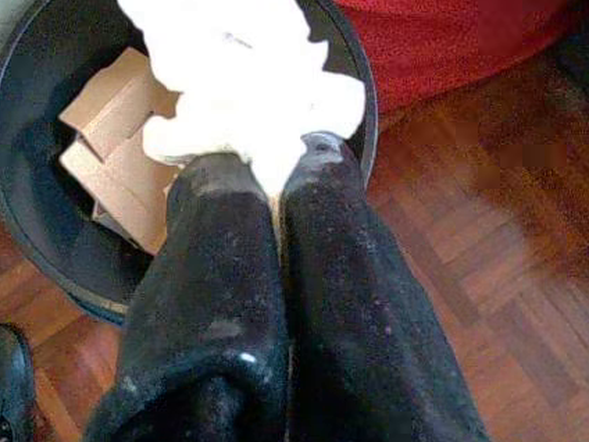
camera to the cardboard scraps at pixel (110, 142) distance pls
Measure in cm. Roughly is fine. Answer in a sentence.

The camera is 49 cm from the cardboard scraps at pixel (110, 142).

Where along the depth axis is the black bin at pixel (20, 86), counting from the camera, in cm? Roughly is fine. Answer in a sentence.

That's 43 cm.

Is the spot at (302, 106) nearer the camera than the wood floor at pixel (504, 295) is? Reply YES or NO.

YES

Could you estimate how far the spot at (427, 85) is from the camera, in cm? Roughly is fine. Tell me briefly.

Approximately 64 cm.

